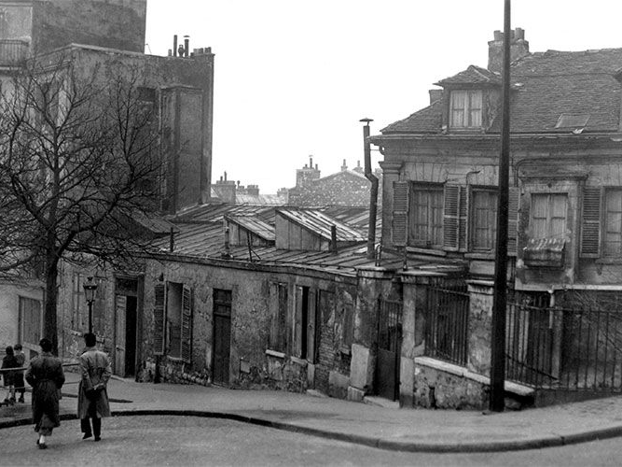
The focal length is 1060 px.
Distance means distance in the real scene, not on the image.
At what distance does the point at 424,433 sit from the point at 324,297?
10.3 m

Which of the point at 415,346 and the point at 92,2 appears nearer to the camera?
the point at 415,346

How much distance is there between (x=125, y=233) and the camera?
31.8 meters

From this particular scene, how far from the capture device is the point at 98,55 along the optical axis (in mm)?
38175

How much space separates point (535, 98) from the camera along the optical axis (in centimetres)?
2597

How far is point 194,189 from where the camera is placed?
131ft

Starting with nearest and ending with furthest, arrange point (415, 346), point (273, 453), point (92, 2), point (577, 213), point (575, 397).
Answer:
point (273, 453), point (575, 397), point (415, 346), point (577, 213), point (92, 2)

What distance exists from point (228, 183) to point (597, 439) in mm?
50704

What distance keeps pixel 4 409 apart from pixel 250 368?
27.9 feet

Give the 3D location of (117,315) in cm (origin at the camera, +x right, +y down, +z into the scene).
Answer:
(-585, 247, 3224)

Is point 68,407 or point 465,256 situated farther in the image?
point 465,256

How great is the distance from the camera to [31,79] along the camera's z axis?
26521mm

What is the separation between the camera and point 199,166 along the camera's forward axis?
131 ft

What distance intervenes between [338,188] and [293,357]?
38.8 meters

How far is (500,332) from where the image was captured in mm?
14829

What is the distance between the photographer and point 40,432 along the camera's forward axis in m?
14.1

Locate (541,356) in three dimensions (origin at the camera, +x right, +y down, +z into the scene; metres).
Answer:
(3.58, 1.91, 16.42)

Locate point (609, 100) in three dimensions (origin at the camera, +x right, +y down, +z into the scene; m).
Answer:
(7.04, -3.13, 24.88)

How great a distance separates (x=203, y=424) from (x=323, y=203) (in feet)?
151

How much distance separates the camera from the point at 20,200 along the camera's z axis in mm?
22191

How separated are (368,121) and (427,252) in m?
3.80

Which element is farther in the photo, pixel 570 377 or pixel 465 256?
pixel 465 256

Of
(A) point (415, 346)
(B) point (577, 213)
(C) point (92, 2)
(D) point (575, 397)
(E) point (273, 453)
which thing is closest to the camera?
(E) point (273, 453)
